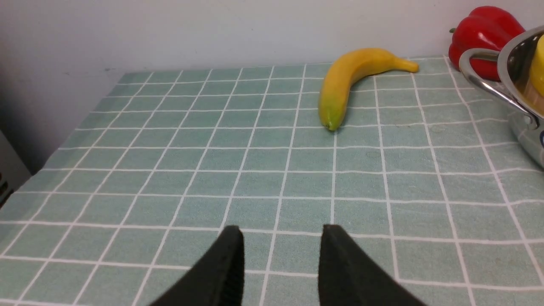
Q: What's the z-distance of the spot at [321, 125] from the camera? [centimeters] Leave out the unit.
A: 42.8
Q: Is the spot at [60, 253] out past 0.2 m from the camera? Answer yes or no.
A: yes
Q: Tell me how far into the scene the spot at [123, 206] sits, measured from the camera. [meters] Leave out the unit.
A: 0.359
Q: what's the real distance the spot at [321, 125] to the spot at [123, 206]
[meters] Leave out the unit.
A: 0.222
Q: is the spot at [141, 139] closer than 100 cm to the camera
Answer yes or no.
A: yes
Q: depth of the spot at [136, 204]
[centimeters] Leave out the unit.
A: 35.9
